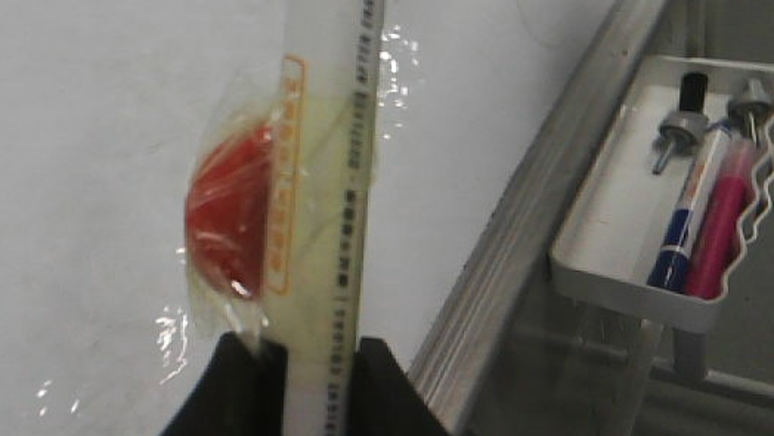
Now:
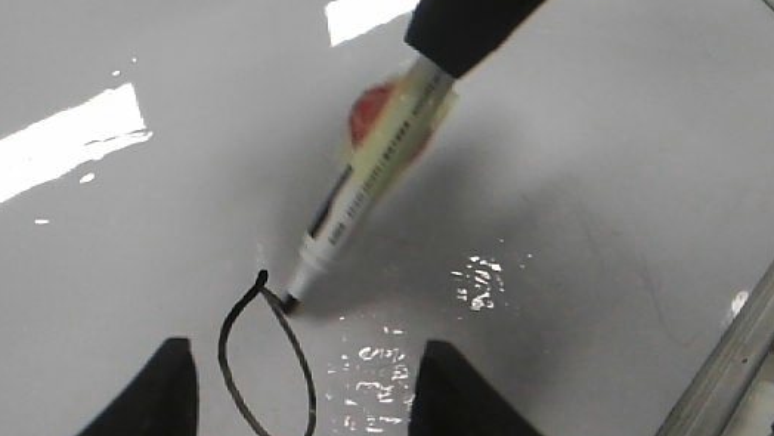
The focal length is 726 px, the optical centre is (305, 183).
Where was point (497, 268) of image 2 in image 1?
out of view
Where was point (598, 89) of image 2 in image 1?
out of view
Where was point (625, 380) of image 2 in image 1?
[486, 101]
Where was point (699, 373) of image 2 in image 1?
[573, 77]
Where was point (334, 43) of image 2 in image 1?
out of view
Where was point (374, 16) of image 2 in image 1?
out of view
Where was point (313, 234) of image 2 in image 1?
moved
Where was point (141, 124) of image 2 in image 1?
out of view
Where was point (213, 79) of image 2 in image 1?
out of view
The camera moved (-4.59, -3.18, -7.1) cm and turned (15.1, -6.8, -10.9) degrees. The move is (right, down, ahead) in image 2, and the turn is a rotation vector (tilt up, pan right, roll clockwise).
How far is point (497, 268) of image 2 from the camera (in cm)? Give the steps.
Same point in image 1: out of view, so can't triangulate
Depth by eye: about 31.8 cm
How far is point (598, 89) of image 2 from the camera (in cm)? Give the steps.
Same point in image 1: out of view, so can't triangulate
Depth by eye: about 41.8 cm
